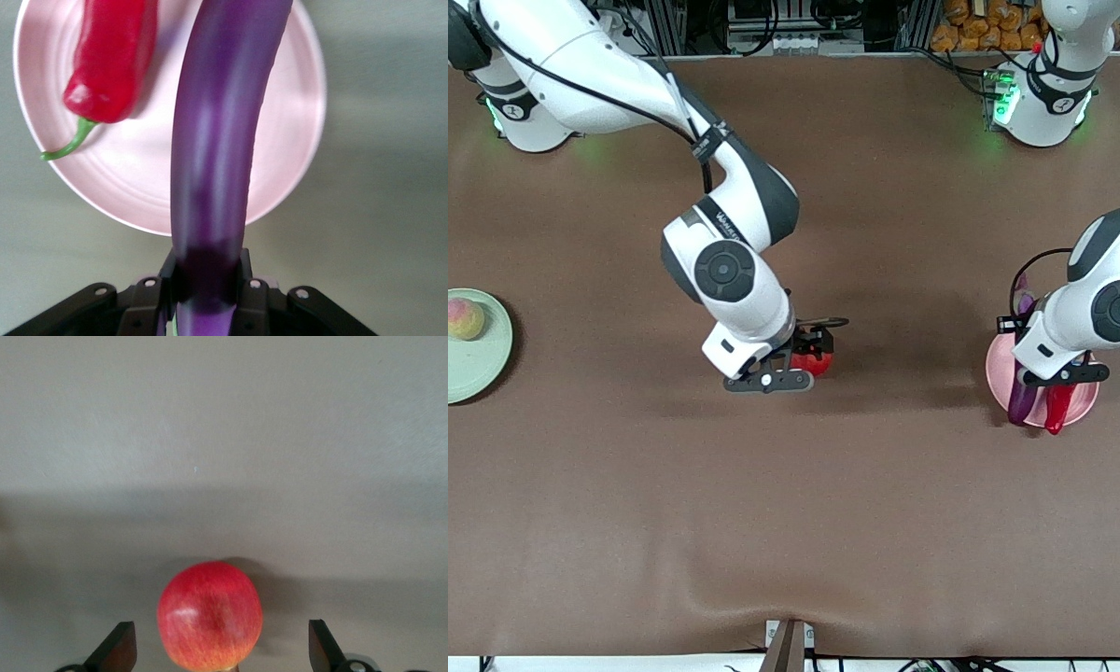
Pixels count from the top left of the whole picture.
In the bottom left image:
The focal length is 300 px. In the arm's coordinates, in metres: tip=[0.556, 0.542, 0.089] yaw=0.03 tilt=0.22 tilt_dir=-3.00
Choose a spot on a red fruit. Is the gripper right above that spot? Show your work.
Red fruit: pixel (210, 615)
Spot straight below the gripper: (234, 605)
Gap right in the image ≈ -0.013 m
Gap up in the image ≈ -0.005 m
Image right, in the arm's axes = (cos(yaw), sin(yaw)) = (cos(0.03), sin(0.03)) = (1.000, 0.030)
Image up, in the arm's axes = (-sin(yaw), cos(yaw)) = (-0.030, 1.000)
Move = gap right · image right + gap up · image up = -0.013 · (1.000, 0.030) + (-0.005) · (-0.030, 1.000) = (-0.013, -0.005) m
Goal = tip + move = (0.556, 0.542) + (-0.013, -0.005) = (0.543, 0.537) m
Length of the move = √((-0.013)² + (-0.005)²) = 0.014 m
Lined up (within 0.02 m)? 0.014 < 0.02, so yes
